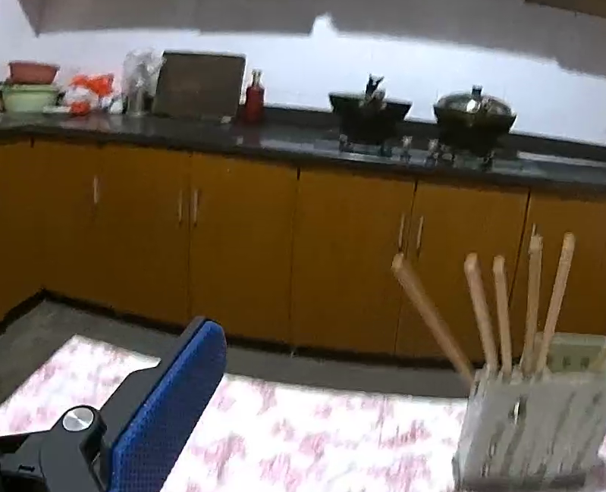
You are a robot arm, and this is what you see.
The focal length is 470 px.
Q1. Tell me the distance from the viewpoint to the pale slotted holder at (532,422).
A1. Roughly 13.2 in.

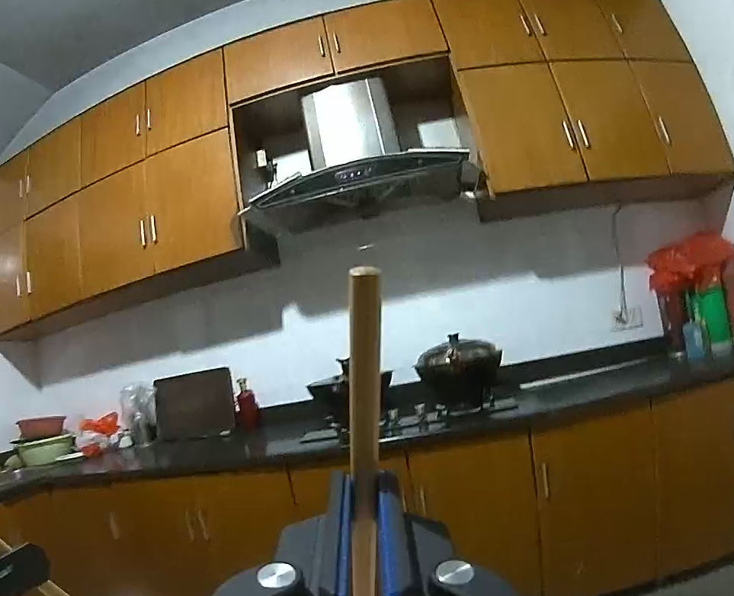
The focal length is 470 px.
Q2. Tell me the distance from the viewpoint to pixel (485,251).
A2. Roughly 76.9 in.

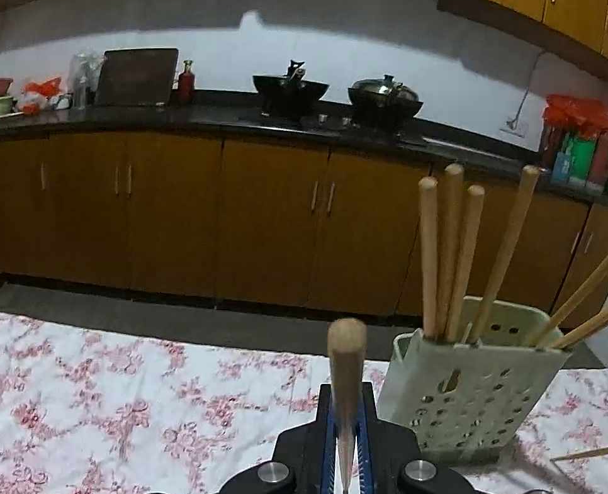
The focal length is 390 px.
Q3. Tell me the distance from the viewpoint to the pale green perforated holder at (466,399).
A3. Roughly 10.1 in.

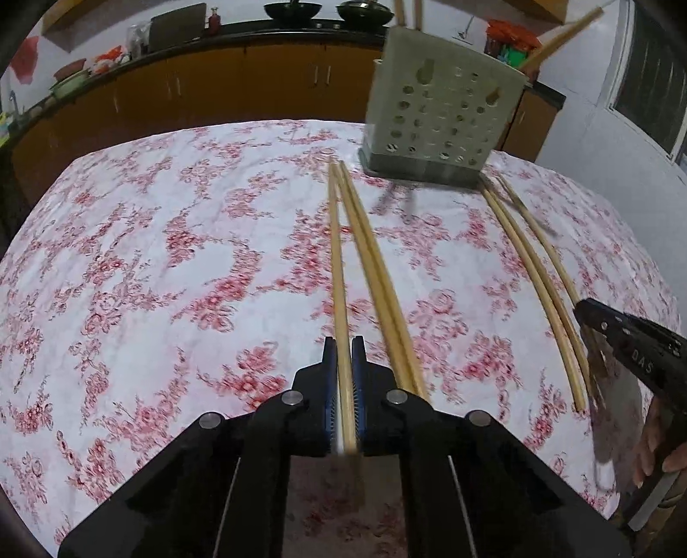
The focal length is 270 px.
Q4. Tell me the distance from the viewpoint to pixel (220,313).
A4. Roughly 5.3 in.

